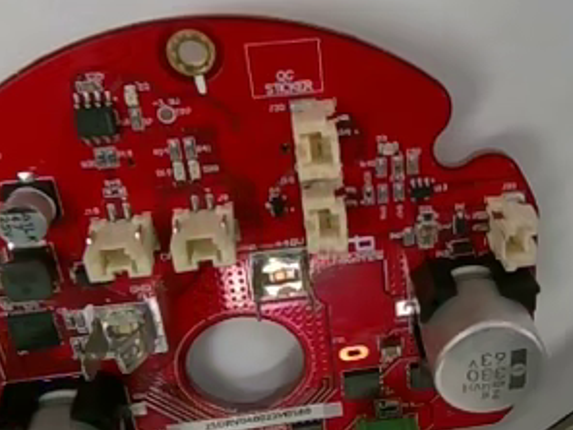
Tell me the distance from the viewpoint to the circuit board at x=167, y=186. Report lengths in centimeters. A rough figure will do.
10 centimeters
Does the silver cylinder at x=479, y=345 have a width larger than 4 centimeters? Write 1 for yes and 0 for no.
0
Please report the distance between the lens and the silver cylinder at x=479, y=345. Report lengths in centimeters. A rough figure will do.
10 centimeters
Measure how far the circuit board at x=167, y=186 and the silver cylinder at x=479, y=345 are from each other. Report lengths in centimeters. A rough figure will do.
5 centimeters
